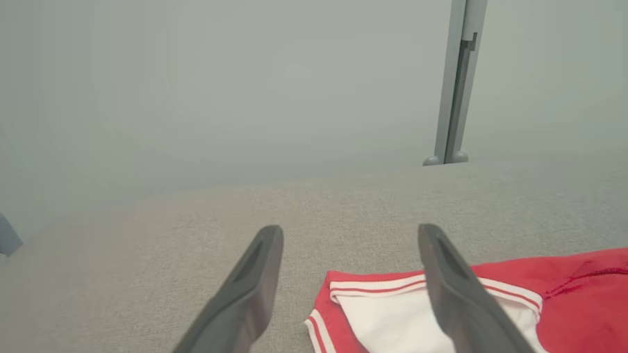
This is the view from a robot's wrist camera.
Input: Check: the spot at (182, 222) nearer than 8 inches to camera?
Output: no
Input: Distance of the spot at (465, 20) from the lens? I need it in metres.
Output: 0.675
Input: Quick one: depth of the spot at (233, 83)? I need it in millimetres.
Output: 686
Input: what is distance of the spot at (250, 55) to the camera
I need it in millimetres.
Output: 667
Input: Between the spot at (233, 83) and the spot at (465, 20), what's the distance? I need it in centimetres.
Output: 47.7
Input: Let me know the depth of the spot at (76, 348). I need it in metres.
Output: 0.264
